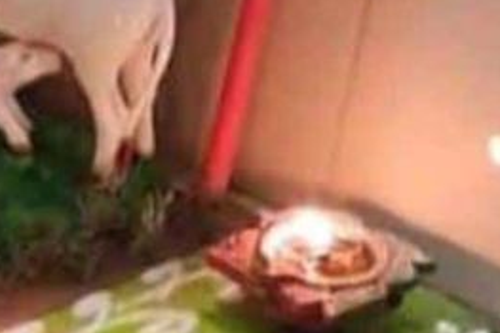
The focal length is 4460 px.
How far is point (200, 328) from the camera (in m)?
1.746
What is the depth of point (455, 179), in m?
1.789
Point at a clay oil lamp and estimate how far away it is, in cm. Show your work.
Pixel: (316, 267)
Edge pixels: (208, 257), (424, 271)
Apparent span = sqrt((424 - 208)**2 + (271 - 257)**2) = 216 px
Actual span ~ 8.5 cm
Distance from the camera = focal length * actual span / apparent span = 4460 * 8.5 / 216 = 175.5 cm
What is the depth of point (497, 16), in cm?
175.2
